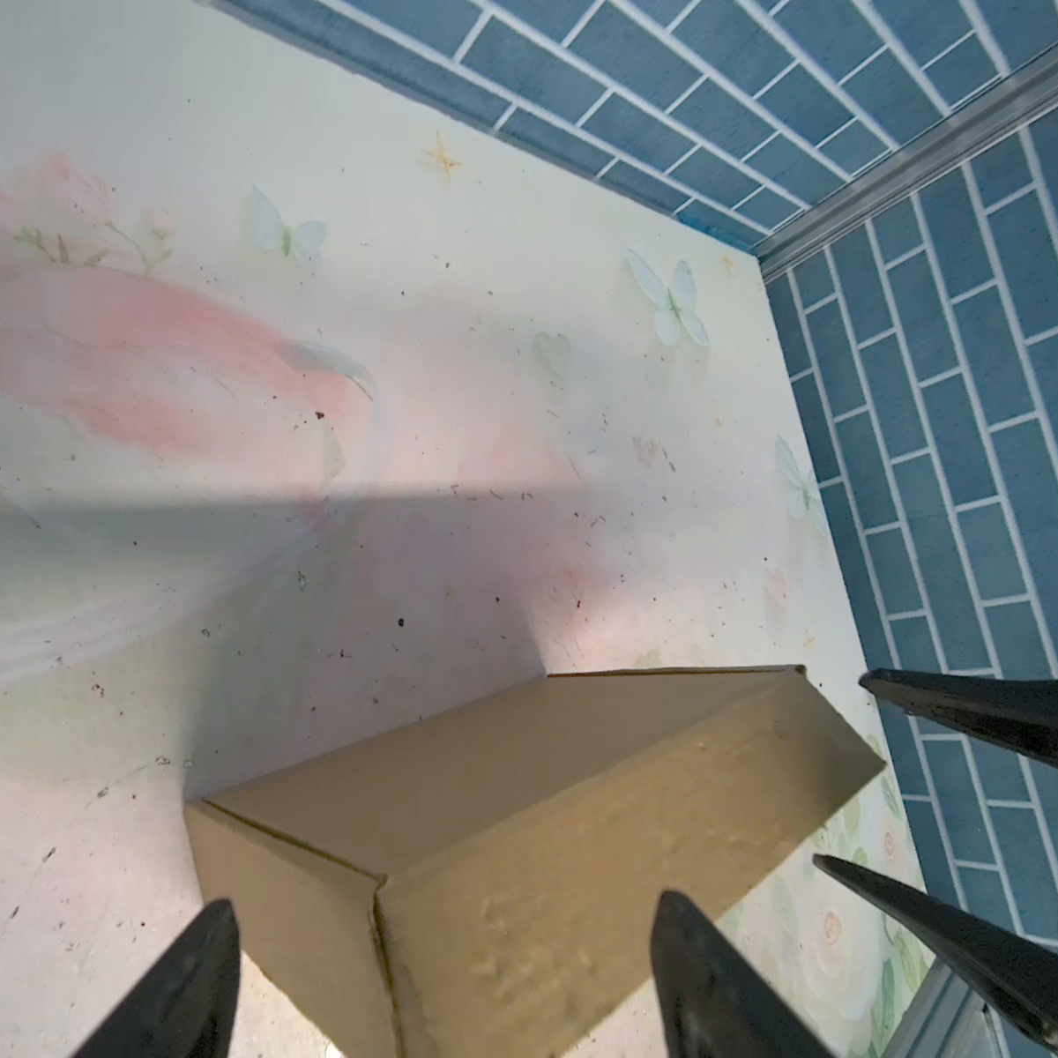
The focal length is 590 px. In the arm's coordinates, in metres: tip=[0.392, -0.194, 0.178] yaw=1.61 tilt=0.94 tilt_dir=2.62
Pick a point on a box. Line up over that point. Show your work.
Box: at (443, 872)
Where the gripper would land: (330, 887)
Gap right in the image ≈ 0.019 m
Gap up in the image ≈ 0.002 m
Image right, in the arm's axes = (cos(yaw), sin(yaw)) = (cos(1.61), sin(1.61)) = (-0.039, 0.999)
Image up, in the arm's axes = (-sin(yaw), cos(yaw)) = (-0.999, -0.039)
Move = gap right × image right + gap up × image up = 0.019 × (-0.039, 0.999) + 0.002 × (-0.999, -0.039) = (-0.003, 0.019) m
New position = tip + move = (0.392, -0.194) + (-0.003, 0.019) = (0.389, -0.175) m
Length of the move = √((-0.003)² + 0.019²) = 0.019 m
Already lined up (within 0.02 m)? 0.019 < 0.02, so yes
